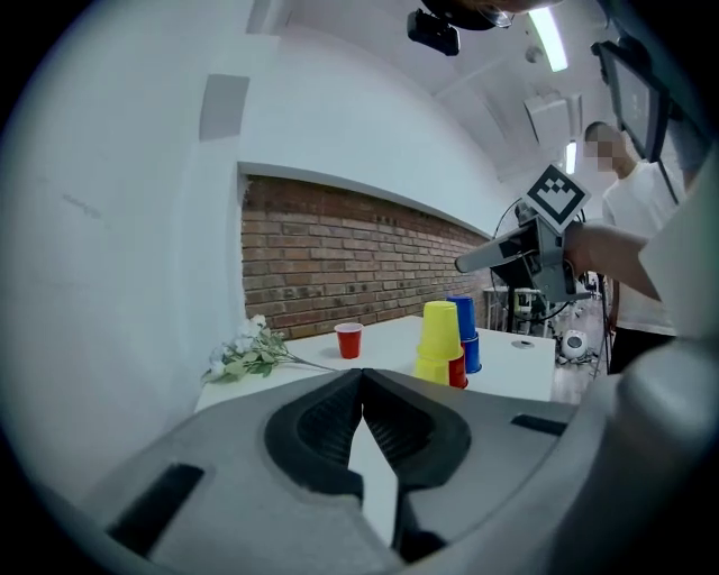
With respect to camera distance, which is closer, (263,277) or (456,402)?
(456,402)

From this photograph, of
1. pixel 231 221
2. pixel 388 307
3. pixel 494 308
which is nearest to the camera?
pixel 231 221

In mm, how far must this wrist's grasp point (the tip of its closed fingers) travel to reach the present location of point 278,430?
75

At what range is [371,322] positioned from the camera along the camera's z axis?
95.4 centimetres

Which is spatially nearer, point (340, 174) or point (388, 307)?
point (340, 174)

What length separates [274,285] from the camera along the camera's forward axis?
68.4cm

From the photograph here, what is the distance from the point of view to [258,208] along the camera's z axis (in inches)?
25.16

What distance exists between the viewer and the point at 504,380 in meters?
0.24

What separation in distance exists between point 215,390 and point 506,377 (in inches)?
22.01

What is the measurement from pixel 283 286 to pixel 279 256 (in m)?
0.14

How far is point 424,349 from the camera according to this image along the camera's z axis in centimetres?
23.5

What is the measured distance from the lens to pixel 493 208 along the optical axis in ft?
6.37

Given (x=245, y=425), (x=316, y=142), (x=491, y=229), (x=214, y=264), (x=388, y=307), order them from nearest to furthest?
(x=245, y=425)
(x=214, y=264)
(x=316, y=142)
(x=388, y=307)
(x=491, y=229)

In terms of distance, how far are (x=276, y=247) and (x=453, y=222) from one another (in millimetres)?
1458

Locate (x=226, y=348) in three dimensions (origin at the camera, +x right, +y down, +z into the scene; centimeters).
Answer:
(-30.0, 13.7, 31.1)

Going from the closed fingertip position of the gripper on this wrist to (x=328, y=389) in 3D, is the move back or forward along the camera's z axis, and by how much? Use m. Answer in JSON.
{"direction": "back", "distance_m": 0.032}

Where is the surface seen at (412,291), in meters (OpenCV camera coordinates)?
(0.367, 0.025, 1.143)

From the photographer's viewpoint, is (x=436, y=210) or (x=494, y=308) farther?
(x=494, y=308)

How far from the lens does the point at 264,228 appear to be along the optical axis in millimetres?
657

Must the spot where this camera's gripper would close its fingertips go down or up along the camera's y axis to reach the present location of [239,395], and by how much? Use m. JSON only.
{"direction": "down", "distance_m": 0.143}

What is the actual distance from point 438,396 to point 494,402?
0.03 metres

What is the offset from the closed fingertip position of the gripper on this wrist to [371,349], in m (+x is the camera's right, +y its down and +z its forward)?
(0.024, 0.120, 0.345)

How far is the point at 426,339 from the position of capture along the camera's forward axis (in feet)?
0.77

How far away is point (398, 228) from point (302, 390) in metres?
1.13

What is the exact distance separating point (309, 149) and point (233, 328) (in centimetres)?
75.7

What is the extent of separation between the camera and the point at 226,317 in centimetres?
42.7

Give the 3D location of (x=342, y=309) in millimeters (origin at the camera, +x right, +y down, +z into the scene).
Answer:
(-91, 111, 857)
